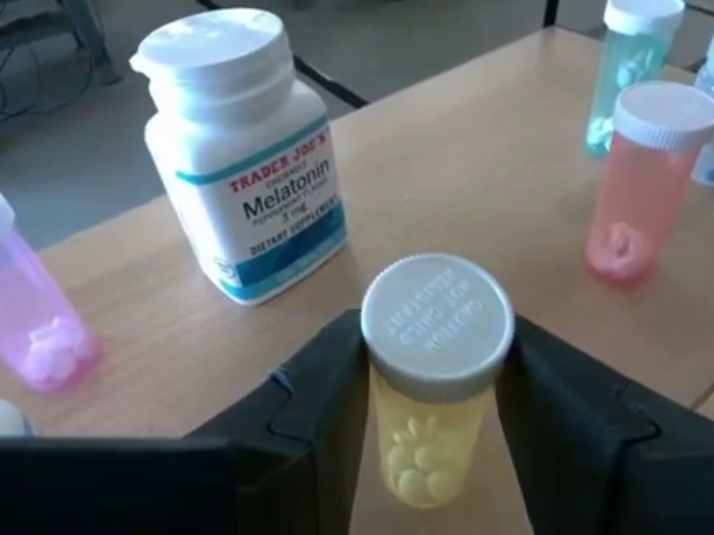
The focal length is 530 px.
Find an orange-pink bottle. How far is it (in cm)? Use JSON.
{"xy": [642, 179], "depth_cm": 14.8}
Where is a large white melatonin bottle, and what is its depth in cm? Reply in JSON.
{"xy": [243, 153], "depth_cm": 14.3}
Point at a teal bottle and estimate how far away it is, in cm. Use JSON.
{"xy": [631, 64], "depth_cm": 20.3}
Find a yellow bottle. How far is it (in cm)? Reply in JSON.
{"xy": [434, 374], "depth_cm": 8.9}
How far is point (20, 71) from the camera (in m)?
2.608
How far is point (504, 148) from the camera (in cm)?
23.8
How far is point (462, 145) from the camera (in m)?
0.242
